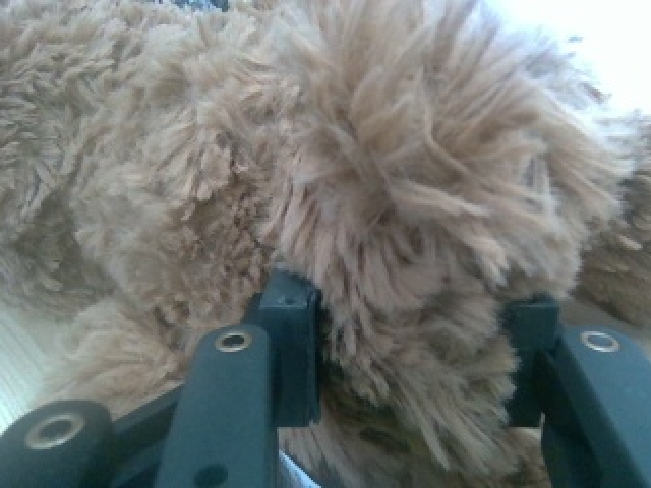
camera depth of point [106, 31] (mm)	129
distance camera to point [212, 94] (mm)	98
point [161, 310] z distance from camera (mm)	108
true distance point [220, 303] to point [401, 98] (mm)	57
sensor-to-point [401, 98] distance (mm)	74
